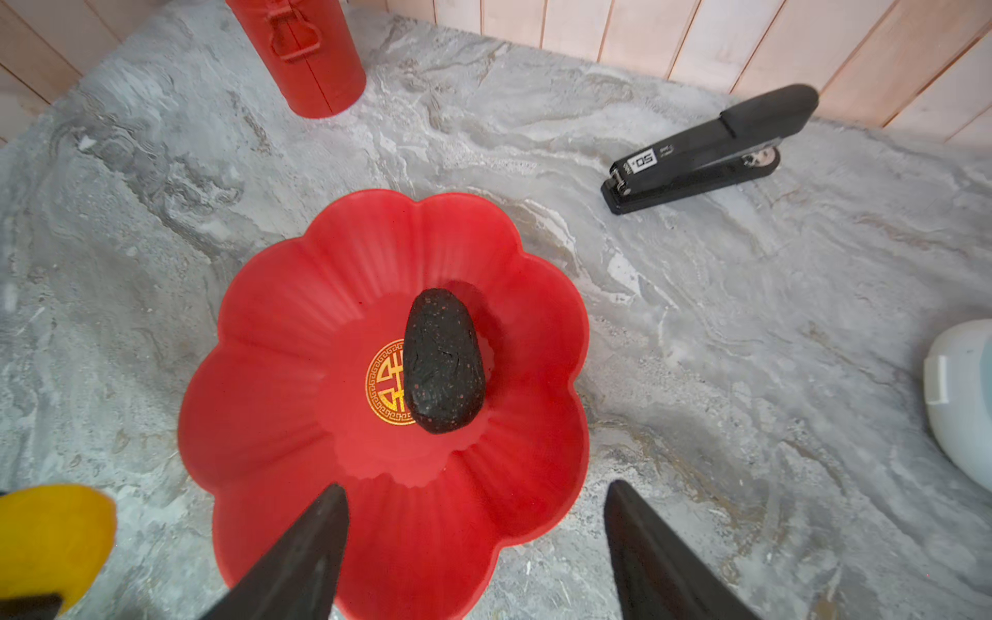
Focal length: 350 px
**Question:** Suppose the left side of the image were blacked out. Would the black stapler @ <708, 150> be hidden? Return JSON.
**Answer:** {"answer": "no"}

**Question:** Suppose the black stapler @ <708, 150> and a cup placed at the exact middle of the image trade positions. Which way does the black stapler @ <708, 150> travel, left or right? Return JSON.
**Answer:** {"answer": "left"}

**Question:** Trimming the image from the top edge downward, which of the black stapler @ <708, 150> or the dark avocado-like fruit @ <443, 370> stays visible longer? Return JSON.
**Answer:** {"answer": "the dark avocado-like fruit"}

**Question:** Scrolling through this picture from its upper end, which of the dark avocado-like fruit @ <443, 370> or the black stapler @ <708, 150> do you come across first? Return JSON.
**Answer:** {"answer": "the black stapler"}

